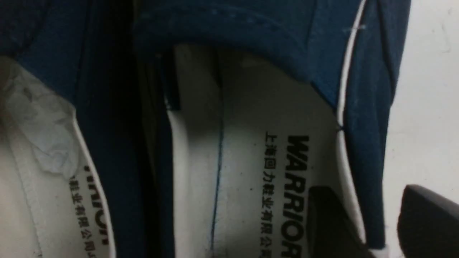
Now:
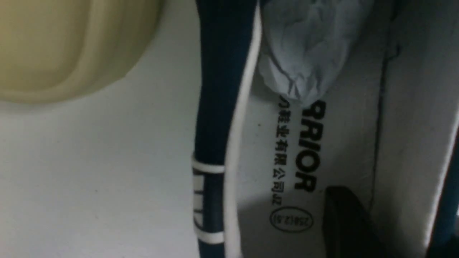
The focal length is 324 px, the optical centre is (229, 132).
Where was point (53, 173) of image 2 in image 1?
out of view
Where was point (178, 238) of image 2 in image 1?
out of view
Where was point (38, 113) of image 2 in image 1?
out of view
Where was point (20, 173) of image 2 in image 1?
out of view
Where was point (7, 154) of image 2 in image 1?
out of view
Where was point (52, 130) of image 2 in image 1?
out of view
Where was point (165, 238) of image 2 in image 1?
out of view
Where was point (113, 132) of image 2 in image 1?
out of view
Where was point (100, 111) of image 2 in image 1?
out of view
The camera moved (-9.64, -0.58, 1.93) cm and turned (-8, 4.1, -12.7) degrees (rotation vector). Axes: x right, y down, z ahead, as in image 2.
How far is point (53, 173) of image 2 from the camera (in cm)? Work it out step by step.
In image 1: out of view, so can't triangulate
Estimated depth ≈ 16.3 cm
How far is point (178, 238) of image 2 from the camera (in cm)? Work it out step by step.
In image 1: out of view, so can't triangulate
Estimated depth ≈ 16.5 cm
